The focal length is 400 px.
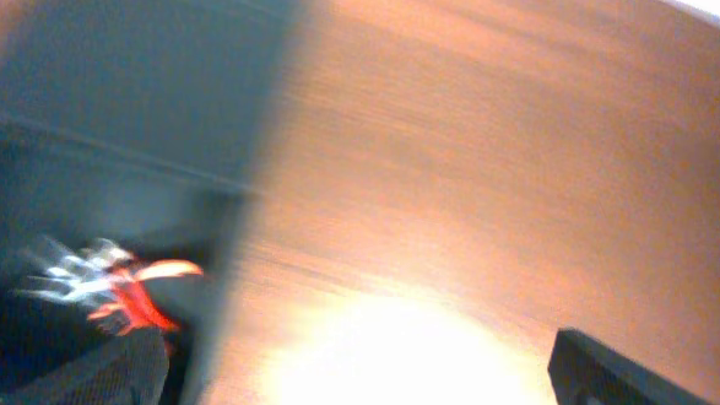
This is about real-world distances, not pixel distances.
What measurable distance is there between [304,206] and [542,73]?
0.29 m

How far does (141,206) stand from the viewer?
349mm

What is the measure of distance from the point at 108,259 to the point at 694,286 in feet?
2.08

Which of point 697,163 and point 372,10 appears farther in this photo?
point 697,163

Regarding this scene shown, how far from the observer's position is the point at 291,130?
377 mm

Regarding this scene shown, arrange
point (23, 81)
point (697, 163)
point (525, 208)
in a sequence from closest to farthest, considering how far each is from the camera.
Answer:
point (23, 81)
point (525, 208)
point (697, 163)

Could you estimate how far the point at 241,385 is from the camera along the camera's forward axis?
36.9cm

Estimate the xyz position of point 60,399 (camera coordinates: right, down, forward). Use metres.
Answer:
(-0.048, 0.031, 0.063)

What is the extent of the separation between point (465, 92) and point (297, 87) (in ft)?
0.57

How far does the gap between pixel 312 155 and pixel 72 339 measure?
0.26 metres

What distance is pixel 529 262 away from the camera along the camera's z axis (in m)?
0.43

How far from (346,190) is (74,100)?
24.1 cm

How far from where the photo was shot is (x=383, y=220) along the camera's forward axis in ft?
1.30

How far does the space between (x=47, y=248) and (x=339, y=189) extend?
0.842ft

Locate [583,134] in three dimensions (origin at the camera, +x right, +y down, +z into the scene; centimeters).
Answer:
(24.8, -7.6, 44.2)

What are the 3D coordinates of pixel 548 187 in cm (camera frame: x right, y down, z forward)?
(20.6, -1.7, 43.4)

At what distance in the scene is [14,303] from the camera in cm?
32.8

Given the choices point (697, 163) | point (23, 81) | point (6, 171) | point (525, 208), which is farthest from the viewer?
point (697, 163)

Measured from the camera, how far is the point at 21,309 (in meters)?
0.33

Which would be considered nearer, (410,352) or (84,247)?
(84,247)

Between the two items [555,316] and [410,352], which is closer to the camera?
[410,352]

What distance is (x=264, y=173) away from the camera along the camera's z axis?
1.221 feet

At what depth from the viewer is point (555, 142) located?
435mm
